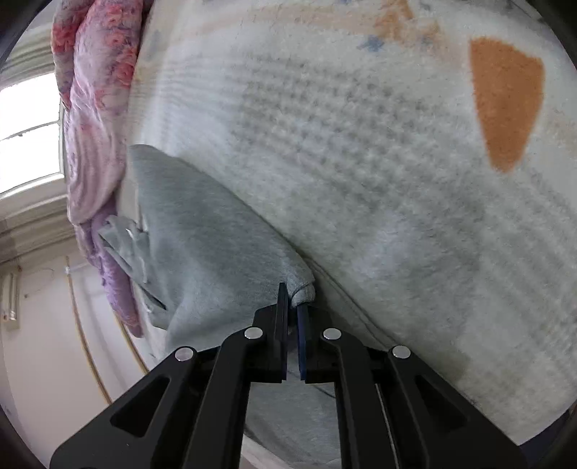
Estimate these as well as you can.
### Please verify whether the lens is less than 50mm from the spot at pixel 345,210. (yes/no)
No

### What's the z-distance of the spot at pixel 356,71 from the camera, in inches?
3.4

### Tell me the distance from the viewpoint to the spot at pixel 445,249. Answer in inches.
3.4

